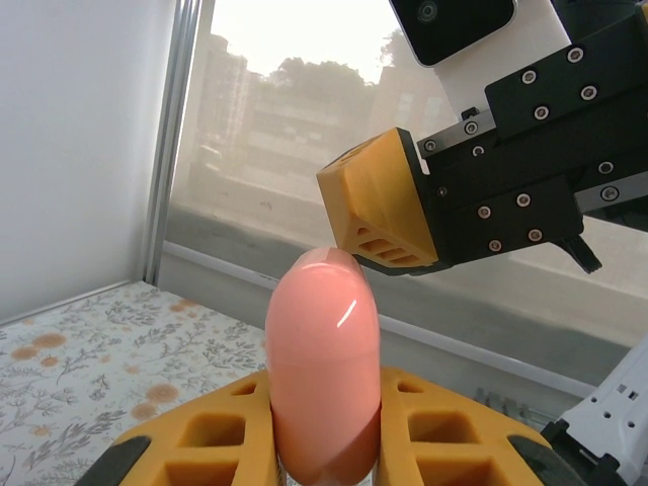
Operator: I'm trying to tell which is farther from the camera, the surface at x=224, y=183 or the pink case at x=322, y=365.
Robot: surface at x=224, y=183
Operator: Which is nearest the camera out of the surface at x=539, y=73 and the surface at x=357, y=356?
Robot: surface at x=357, y=356
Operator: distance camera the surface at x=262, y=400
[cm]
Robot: 7.6
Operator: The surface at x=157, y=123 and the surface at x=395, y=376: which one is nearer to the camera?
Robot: surface at x=395, y=376
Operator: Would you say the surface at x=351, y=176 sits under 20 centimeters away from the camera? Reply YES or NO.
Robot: YES
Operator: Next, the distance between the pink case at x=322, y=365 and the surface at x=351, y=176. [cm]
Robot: 6.9
